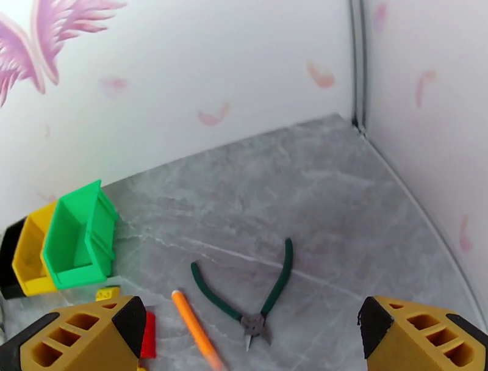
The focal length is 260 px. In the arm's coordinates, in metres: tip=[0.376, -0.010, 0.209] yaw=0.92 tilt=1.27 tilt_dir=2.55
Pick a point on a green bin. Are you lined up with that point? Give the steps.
Green bin: at (78, 255)
Where the gripper would land, going straight down: (291, 359)
Error right in the image ≈ -0.373 m
Error up in the image ≈ 0.155 m
Image right, in the arm's axes = (cos(yaw), sin(yaw)) = (cos(0.92), sin(0.92)) = (0.606, 0.796)
Image up, in the arm's axes = (-sin(yaw), cos(yaw)) = (-0.796, 0.606)
Move = error right × image right + error up × image up = -0.373 × (0.606, 0.796) + 0.155 × (-0.796, 0.606) = (-0.349, -0.203) m
Goal = tip + move = (0.376, -0.010) + (-0.349, -0.203) = (0.027, -0.213) m
Distance to move = √((-0.349)² + (-0.203)²) = 0.404 m
Lined up (within 0.02 m)? 0.404 ≥ 0.02, so no
